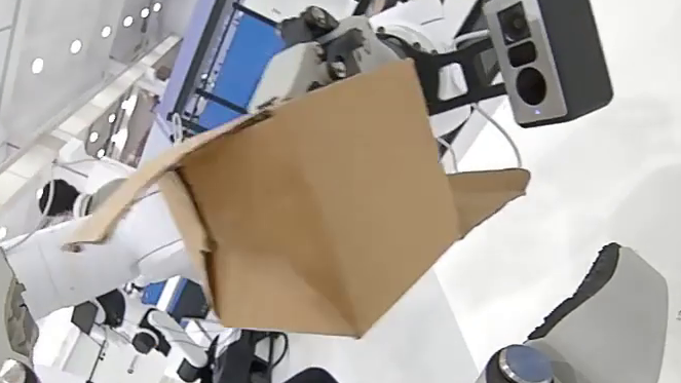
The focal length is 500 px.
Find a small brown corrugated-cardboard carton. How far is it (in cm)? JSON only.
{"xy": [312, 207], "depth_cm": 15.5}
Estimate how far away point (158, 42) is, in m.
6.351
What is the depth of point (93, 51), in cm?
595.3
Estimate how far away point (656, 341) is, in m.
0.076
